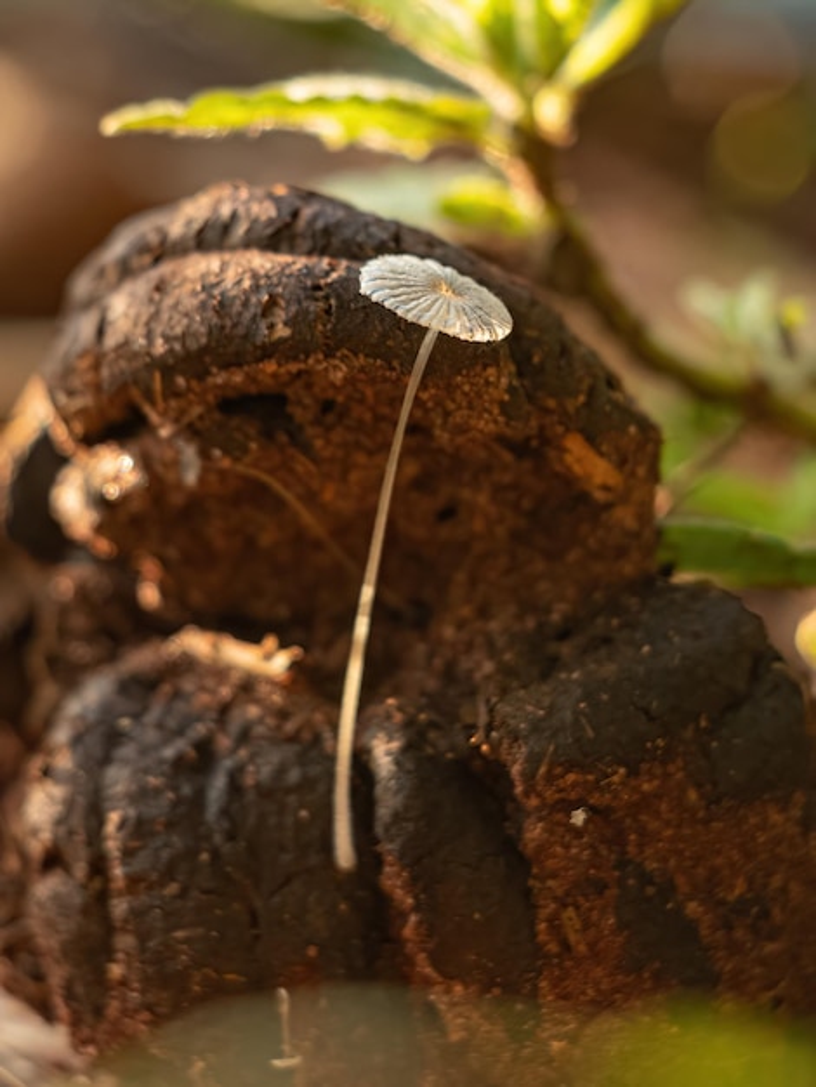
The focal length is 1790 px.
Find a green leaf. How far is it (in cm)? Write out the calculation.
Position in the image: (323, 113)
Edges: (111, 113), (490, 120)
Apparent span = √((490 − 111)² + (120 − 113)²) = 379 px
True span ≈ 4.6 cm
Distance from the camera = focal length × true span ÷ apparent span = 1790 × 4.6 ÷ 379 = 21.7 cm
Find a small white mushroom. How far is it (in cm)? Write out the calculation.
Position in the image: (448, 316)
Edges: (339, 869), (438, 264)
Apparent span = √((438 − 339)² + (869 − 264)²) = 613 px
True span ≈ 5.8 cm
Distance from the camera = focal length × true span ÷ apparent span = 1790 × 5.8 ÷ 613 = 16.9 cm
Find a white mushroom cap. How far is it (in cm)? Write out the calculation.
Position in the image: (434, 297)
Edges: (361, 268), (511, 327)
Apparent span = √((511 − 361)² + (327 − 268)²) = 161 px
True span ≈ 1.5 cm
Distance from the camera = focal length × true span ÷ apparent span = 1790 × 1.5 ÷ 161 = 16.7 cm
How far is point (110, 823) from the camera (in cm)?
18.8
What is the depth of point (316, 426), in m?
0.186
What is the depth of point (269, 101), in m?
0.209
